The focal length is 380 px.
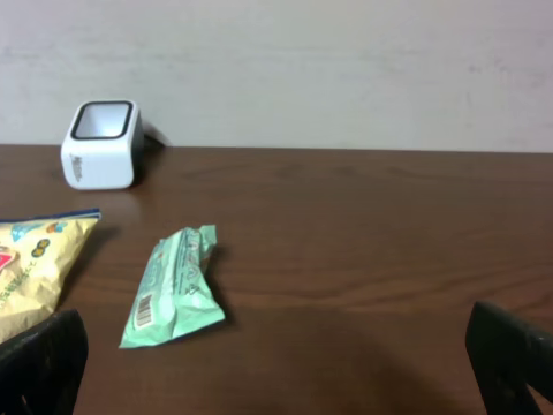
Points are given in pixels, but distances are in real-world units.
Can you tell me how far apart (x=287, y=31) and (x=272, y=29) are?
2.1cm

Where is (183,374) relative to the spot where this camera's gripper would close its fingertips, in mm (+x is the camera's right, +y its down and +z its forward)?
(-65, 86, 173)

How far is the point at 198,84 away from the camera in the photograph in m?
0.568

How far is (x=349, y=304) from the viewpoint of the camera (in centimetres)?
32.7

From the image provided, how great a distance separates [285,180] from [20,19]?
1.459 feet

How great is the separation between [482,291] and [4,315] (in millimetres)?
403

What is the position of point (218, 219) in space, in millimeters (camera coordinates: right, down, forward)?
(-68, 14, 437)

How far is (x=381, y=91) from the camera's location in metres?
0.570

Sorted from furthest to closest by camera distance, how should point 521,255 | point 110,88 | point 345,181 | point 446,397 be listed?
point 110,88
point 345,181
point 521,255
point 446,397

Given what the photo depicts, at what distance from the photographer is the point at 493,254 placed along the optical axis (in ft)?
1.274

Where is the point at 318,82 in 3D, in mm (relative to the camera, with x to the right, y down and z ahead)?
(63, -189, 564)

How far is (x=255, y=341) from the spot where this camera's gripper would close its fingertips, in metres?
0.211

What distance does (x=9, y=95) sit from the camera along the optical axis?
0.580 metres

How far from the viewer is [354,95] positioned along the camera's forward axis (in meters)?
0.573

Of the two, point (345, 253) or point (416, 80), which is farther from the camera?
point (416, 80)

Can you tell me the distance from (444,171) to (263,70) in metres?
0.306

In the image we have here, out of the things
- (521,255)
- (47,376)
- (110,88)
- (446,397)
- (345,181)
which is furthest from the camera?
(110,88)

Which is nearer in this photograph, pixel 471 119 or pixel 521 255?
pixel 521 255

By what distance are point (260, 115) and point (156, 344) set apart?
0.404 meters

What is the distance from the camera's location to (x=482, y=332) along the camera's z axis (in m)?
0.090

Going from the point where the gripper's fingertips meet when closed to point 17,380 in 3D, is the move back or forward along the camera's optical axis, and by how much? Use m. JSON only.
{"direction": "back", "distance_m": 0.027}

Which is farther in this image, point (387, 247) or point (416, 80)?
point (416, 80)

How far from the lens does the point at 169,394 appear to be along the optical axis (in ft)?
0.833

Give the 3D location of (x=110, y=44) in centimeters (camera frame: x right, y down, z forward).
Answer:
(-24.4, -23.9, 53.9)

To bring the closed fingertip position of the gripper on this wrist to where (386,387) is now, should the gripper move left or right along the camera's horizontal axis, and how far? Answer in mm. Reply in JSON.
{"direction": "right", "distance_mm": 79}

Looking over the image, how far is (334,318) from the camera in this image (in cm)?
31.4

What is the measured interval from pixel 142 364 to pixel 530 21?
2.077ft
